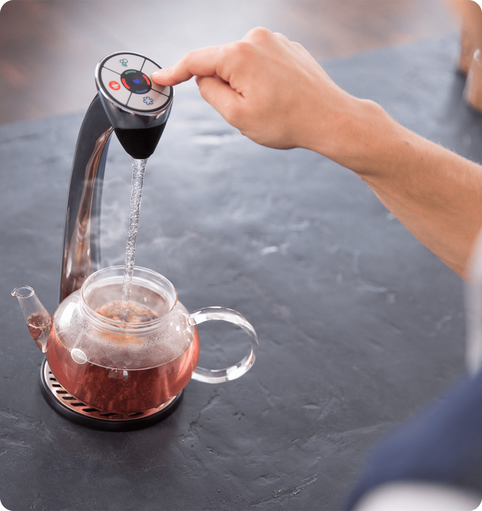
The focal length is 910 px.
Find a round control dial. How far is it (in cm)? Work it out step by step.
Position in the image: (131, 82)
Edge pixels: (100, 63), (166, 103)
Size in pixels = √((166 - 100)² + (103 - 63)²) = 77 px
Actual size ≈ 6.6 cm
Depth = focal length × actual size / size in pixels = 910 × 6.6 / 77 = 78.0 cm
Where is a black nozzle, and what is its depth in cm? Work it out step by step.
Position in the image: (140, 140)
Edge pixels: (120, 142), (160, 138)
Size in pixels = √((160 - 120)² + (142 - 138)²) = 40 px
Actual size ≈ 3.4 cm
Depth = focal length × actual size / size in pixels = 910 × 3.4 / 40 = 77.3 cm
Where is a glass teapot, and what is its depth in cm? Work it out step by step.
Position in the image: (126, 342)
Edge pixels: (28, 327), (255, 356)
Size in pixels = √((255 - 28)² + (356 - 327)²) = 229 px
Actual size ≈ 21.0 cm
Depth = focal length × actual size / size in pixels = 910 × 21.0 / 229 = 83.4 cm
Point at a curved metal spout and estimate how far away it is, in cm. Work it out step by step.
Position in the image: (93, 145)
Edge pixels: (61, 301), (140, 55)
Size in pixels = √((140 - 61)² + (301 - 55)²) = 258 px
Actual size ≈ 23.0 cm
Depth = focal length × actual size / size in pixels = 910 × 23.0 / 258 = 81.1 cm
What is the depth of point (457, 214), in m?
0.916
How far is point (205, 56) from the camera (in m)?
0.789
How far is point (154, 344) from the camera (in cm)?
82.4
